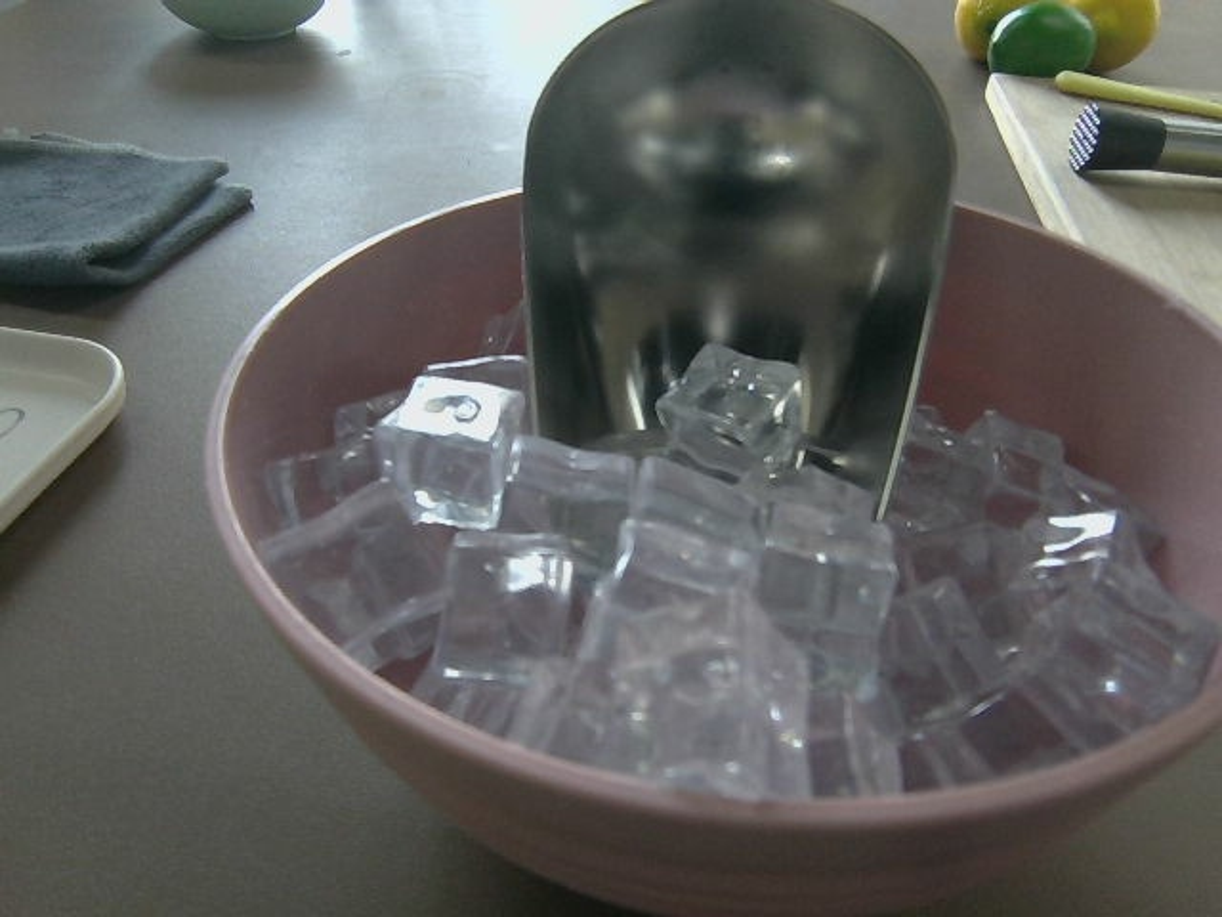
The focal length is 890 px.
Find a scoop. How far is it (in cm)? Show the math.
Position in the image: (736, 180)
Edges: (524, 183), (940, 276)
Size in pixels = √((940 - 524)² + (276 - 183)²) = 426 px
Physical size ≈ 9.9 cm
Distance = focal length × physical size / size in pixels = 890 × 9.9 / 426 = 20.7 cm
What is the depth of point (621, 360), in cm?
22.2
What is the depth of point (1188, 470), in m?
0.183
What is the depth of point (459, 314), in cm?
23.3
